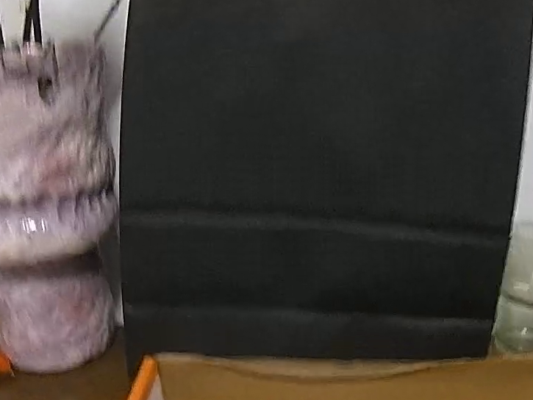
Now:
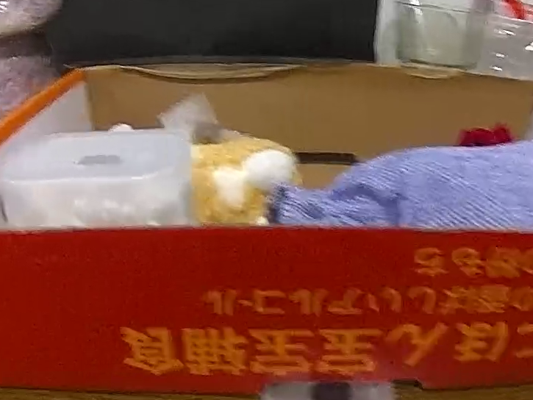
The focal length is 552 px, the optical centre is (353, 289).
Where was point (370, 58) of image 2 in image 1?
[490, 321]
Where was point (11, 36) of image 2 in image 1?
[55, 257]
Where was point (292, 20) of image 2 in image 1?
[406, 276]
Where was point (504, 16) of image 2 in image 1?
out of view
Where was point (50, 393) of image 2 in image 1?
out of view
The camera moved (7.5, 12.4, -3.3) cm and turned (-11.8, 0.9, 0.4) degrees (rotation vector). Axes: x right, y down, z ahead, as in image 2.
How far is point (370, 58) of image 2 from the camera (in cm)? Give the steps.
In image 1: (490, 321)
Lens distortion: too large to triangulate
Estimated depth: about 40.7 cm
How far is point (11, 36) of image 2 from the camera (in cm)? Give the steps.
In image 1: (55, 257)
Lens distortion: too large to triangulate
Estimated depth: about 36.1 cm
